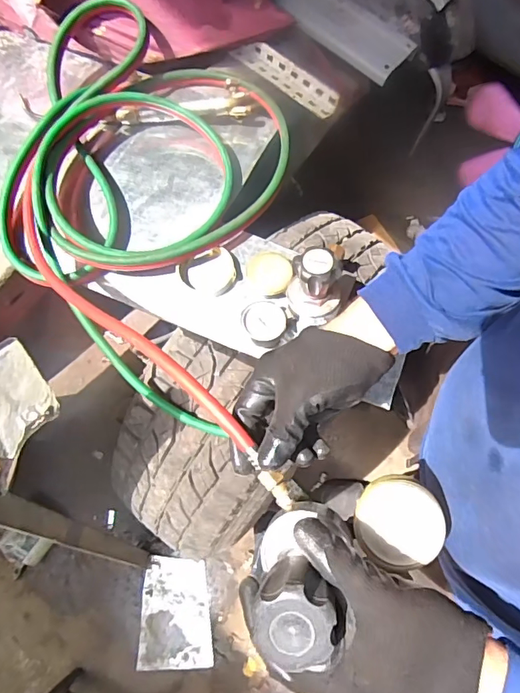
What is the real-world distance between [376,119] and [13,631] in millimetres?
1820

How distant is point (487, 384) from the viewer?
0.325 m

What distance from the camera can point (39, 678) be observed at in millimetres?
1290

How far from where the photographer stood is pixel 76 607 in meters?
1.321

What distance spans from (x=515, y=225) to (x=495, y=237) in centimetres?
1.6

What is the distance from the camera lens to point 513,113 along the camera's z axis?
2.660ft

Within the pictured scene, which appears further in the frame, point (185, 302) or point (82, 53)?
point (82, 53)

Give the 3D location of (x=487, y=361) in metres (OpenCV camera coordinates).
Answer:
(0.175, 0.010, 0.331)

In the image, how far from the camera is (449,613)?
1.007 ft

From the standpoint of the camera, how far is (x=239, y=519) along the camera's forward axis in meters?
0.736

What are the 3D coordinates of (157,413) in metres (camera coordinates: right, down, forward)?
(-0.144, 0.093, 0.694)

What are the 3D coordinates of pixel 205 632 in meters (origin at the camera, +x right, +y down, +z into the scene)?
(-0.129, 0.749, 1.276)

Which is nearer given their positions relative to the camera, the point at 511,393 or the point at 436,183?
the point at 511,393

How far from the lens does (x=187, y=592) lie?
4.264 feet

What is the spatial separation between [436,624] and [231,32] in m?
0.909

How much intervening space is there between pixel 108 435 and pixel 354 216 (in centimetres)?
110.7

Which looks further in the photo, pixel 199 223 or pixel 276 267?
pixel 199 223

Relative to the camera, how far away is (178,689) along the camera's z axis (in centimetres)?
127.1

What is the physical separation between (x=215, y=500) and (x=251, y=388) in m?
0.338

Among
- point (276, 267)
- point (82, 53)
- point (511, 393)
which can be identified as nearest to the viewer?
point (511, 393)

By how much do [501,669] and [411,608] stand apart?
2.54 inches

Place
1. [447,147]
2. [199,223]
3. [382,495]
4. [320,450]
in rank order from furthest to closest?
[447,147] → [199,223] → [320,450] → [382,495]

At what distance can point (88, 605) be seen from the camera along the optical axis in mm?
1320
